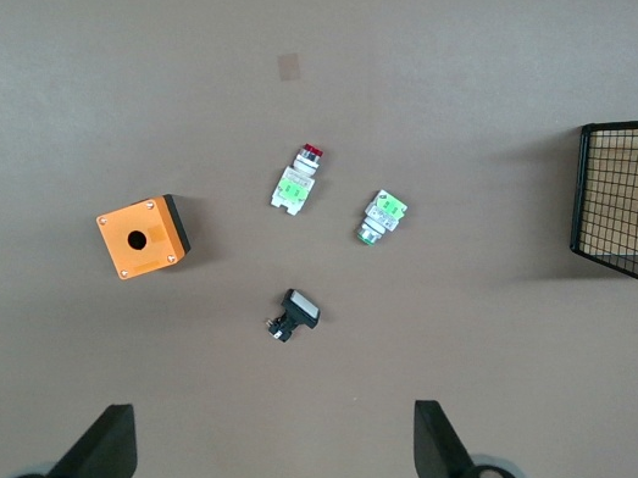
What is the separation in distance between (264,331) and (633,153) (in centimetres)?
47.0

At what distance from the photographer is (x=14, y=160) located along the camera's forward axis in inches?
22.20

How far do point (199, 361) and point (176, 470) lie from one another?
17.0 centimetres

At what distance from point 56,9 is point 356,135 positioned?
1.235 feet

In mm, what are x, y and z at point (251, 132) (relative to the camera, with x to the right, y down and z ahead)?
(-80, -128, 562)

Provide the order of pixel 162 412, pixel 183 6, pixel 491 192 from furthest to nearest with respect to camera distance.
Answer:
pixel 162 412, pixel 491 192, pixel 183 6

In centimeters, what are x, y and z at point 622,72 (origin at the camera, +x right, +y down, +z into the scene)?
(35.6, -19.5, 55.6)

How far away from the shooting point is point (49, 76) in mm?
545

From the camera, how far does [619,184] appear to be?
519mm

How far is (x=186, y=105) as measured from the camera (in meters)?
0.56

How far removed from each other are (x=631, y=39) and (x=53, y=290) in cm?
76.6

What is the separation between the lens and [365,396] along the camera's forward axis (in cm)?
63.7

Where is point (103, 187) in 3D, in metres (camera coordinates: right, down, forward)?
(-0.266, -0.064, 0.573)

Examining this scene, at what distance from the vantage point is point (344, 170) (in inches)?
22.59

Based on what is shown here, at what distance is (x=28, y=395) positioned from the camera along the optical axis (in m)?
0.63

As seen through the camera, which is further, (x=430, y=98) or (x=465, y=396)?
(x=465, y=396)

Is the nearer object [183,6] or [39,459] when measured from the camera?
[183,6]

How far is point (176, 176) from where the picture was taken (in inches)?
22.51

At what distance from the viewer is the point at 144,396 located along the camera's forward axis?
63.2cm

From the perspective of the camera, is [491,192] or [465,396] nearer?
[491,192]

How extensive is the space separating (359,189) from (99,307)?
0.37 m

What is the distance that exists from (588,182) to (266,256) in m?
0.40

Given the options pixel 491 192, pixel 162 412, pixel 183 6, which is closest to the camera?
pixel 183 6
